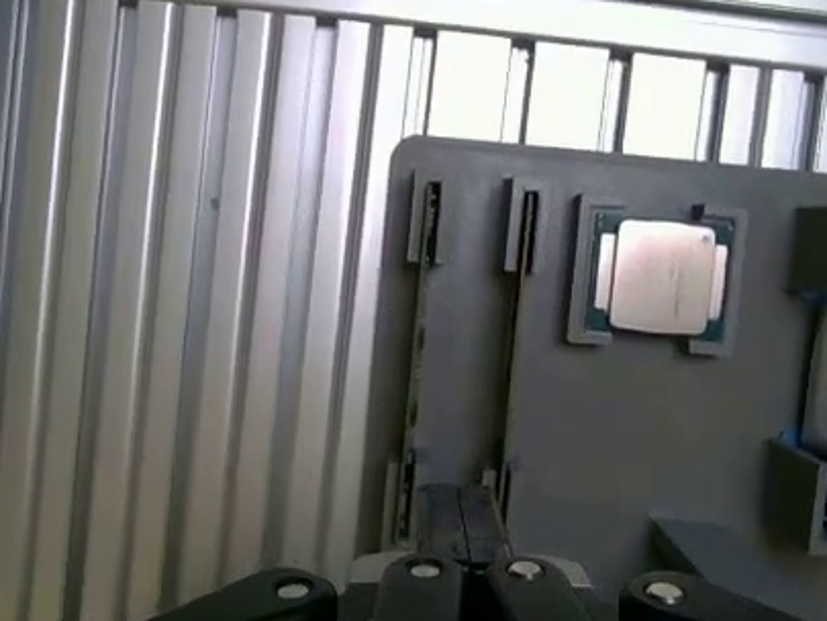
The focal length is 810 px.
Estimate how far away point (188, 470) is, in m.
0.330
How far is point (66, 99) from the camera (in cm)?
32.6
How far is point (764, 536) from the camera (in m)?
0.322
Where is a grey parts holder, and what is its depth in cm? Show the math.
Pixel: (609, 440)
Edge pixels: (377, 345), (799, 397)
Apparent size = sqrt((799 - 377)^2 + (397 - 345)^2) = 425 px
Real size: about 17.1 cm
Depth = focal length * real size / apparent size = 810 * 17.1 / 425 = 32.6 cm
